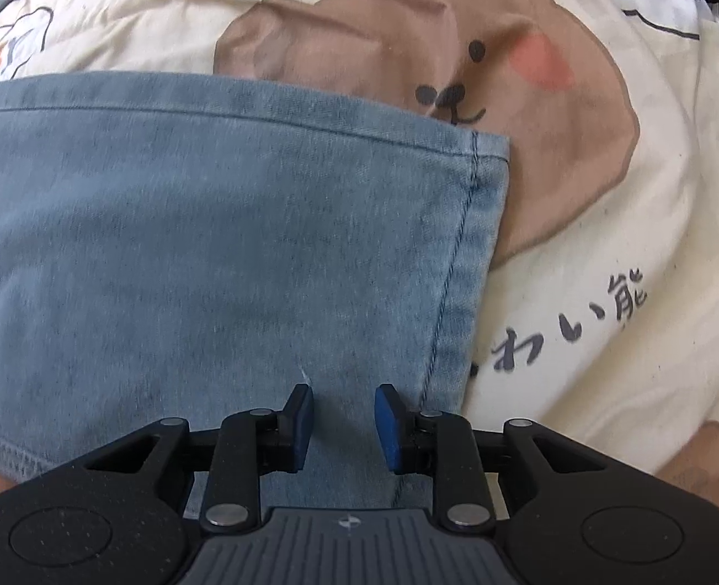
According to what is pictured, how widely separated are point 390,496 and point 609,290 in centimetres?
11.6

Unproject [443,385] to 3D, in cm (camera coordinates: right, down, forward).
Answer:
(3.2, 3.6, 15.0)

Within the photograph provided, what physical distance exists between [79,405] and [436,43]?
0.777 ft

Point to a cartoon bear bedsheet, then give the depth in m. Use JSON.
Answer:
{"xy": [603, 310], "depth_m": 0.139}

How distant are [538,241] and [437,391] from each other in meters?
0.072

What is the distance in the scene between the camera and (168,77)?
0.166m

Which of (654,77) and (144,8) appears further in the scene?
(144,8)

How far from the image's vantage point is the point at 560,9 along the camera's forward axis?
0.514 ft

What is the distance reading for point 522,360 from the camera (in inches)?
5.78

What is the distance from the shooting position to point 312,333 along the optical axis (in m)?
0.158

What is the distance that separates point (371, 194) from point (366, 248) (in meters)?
0.022

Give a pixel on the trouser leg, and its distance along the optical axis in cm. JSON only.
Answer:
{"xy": [190, 254], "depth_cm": 16.1}

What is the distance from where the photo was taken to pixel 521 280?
15.3 centimetres

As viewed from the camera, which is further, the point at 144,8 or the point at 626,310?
the point at 144,8

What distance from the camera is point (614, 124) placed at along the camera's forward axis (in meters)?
0.149

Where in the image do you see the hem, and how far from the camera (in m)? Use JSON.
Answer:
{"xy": [472, 232], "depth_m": 0.154}

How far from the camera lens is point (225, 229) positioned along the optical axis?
6.34 inches

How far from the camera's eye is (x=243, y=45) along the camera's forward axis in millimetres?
168

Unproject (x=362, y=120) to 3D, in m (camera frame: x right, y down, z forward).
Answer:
(0.002, -0.073, 0.162)
